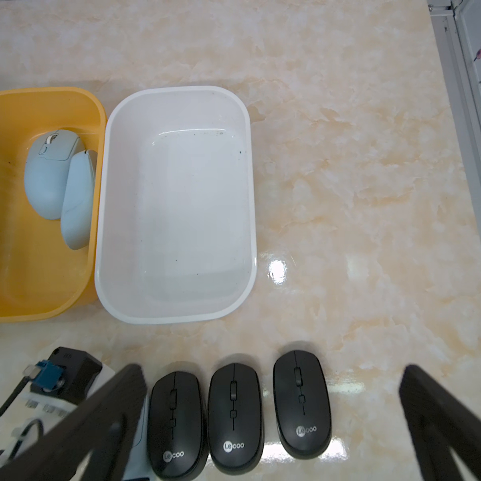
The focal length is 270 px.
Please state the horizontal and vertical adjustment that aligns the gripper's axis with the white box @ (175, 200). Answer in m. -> left 0.129 m, down 0.035 m
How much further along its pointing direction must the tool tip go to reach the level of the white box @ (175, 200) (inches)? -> approximately 10.5 in
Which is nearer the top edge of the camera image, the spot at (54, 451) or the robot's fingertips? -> the robot's fingertips
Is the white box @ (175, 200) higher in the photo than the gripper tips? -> yes
